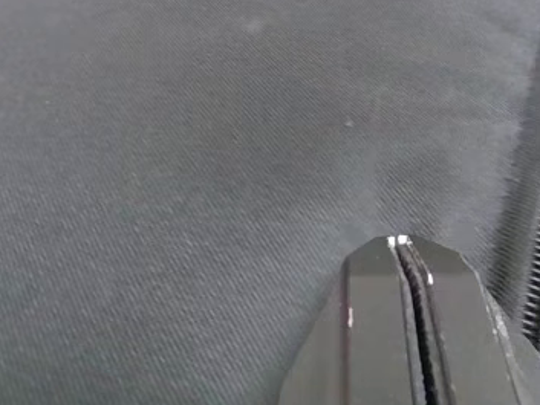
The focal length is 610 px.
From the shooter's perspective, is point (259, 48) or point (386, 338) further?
point (259, 48)

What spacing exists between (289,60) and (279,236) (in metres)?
0.051

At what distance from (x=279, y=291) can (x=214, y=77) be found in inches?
2.33

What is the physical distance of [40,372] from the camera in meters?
0.090

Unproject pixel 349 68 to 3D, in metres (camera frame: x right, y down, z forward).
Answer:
(0.018, -0.030, 0.133)

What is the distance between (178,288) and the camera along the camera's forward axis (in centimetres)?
9.6

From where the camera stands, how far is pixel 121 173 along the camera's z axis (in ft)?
0.381

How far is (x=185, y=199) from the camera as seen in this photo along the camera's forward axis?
0.110 m

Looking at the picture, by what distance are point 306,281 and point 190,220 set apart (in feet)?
0.079

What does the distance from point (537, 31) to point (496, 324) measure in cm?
10.6

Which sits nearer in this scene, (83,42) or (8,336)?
(8,336)

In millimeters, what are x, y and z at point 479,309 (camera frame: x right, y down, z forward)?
(24, 12, 67)

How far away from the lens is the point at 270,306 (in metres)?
0.093

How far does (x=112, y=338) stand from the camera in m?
0.091

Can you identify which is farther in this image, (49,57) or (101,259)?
(49,57)

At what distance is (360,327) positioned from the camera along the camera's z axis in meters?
0.066

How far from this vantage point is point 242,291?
9.5cm

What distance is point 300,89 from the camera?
0.423 feet

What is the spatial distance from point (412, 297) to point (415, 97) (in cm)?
6.9

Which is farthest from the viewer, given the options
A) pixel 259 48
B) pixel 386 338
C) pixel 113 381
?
pixel 259 48

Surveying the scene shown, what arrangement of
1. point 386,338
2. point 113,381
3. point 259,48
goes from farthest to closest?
1. point 259,48
2. point 113,381
3. point 386,338

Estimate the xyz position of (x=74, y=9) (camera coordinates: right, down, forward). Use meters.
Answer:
(-0.052, -0.052, 0.168)

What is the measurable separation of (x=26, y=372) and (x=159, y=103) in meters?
0.061
